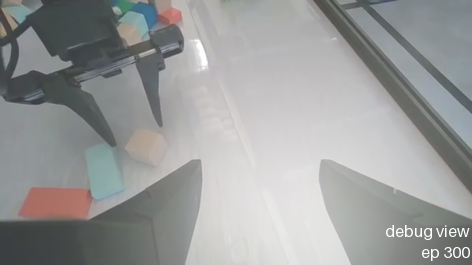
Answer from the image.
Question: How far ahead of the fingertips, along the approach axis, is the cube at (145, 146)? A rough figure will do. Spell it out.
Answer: Fifteen centimetres.

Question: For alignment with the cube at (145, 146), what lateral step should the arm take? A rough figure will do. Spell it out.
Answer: Eleven centimetres to the left.

